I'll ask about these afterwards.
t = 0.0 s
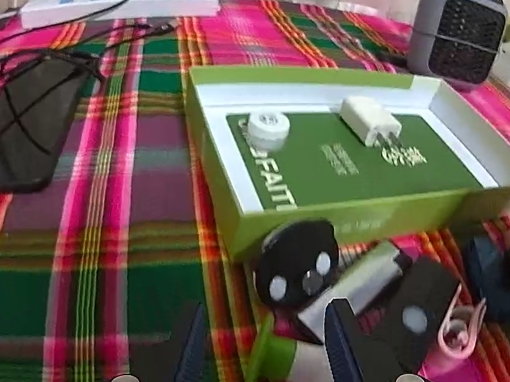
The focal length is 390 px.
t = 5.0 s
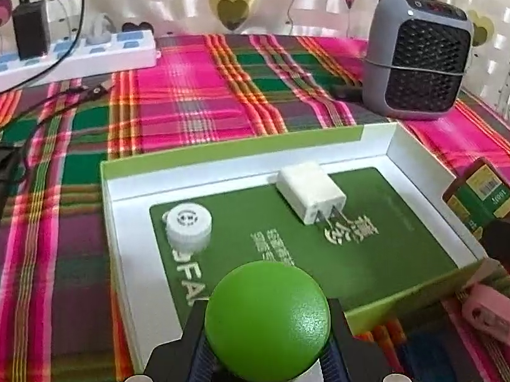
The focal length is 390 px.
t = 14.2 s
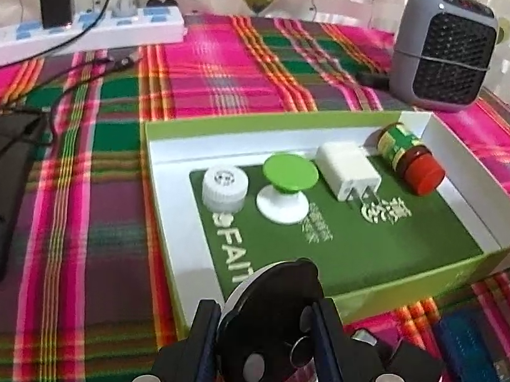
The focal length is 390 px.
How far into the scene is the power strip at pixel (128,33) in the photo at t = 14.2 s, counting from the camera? Approximately 15.2 inches.
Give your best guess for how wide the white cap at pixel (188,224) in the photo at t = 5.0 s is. Probably around 1.2 inches.
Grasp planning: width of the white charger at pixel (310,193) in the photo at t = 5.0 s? The white charger at pixel (310,193) in the photo at t = 5.0 s: about 1.4 inches.
